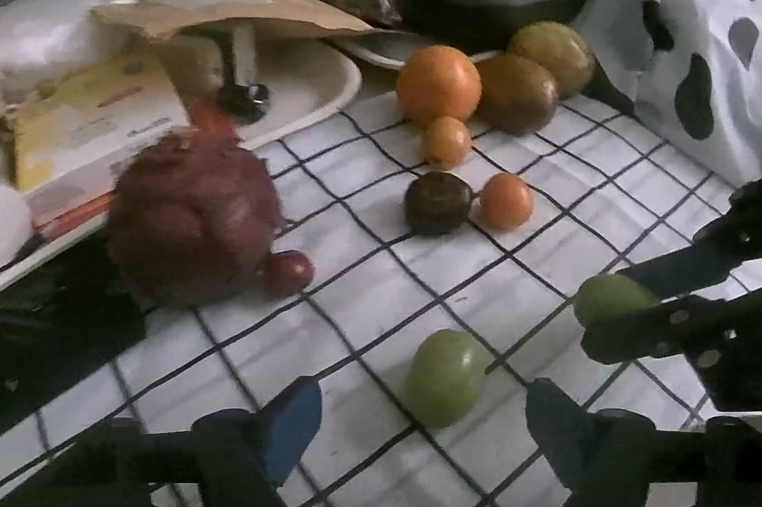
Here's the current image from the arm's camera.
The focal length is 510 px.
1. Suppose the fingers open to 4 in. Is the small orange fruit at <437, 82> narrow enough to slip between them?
yep
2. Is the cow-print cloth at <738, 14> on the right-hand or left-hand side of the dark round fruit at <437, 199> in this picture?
right
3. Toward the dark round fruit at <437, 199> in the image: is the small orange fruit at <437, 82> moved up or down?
down
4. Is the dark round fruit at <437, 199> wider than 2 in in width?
nope
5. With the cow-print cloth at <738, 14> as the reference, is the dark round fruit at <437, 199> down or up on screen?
down
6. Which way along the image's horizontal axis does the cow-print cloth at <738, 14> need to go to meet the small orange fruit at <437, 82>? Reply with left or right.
left
